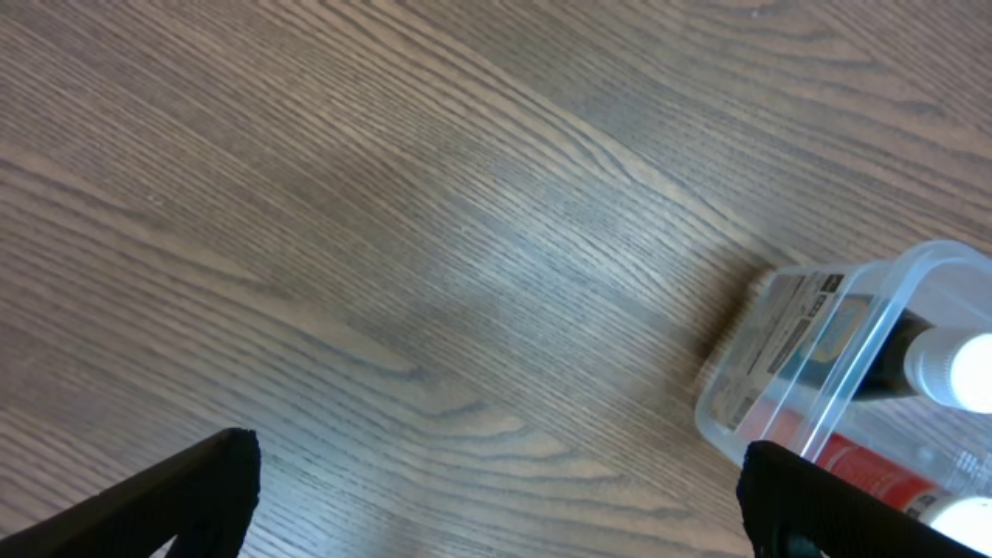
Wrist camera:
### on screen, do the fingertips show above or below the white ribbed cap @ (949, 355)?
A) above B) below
B) below

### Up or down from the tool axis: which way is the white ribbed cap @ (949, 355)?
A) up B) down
B) down

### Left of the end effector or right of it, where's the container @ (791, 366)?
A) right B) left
A) right

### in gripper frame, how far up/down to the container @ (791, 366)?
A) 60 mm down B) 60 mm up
A) 60 mm down

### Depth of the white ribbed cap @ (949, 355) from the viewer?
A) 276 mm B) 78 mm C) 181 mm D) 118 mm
C) 181 mm

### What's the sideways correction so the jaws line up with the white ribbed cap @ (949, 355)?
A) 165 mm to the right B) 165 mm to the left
A) 165 mm to the right

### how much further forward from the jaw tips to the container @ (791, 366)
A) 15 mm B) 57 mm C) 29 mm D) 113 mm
D) 113 mm

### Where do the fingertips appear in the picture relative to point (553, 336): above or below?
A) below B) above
A) below

